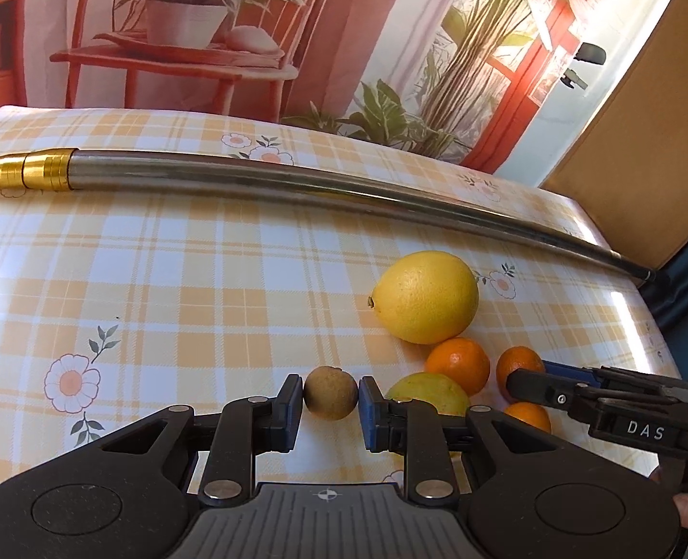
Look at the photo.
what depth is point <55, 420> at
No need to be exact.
11 cm.
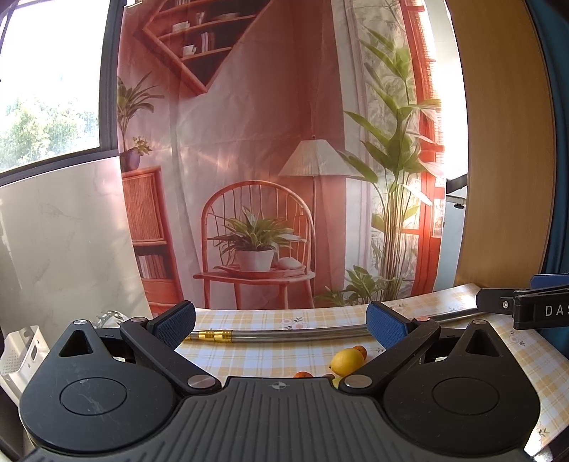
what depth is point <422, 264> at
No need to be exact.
87 cm.
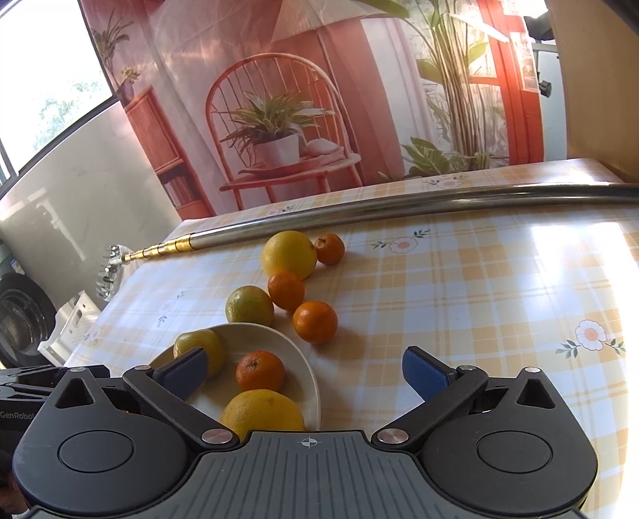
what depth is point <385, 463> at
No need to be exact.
5 cm.
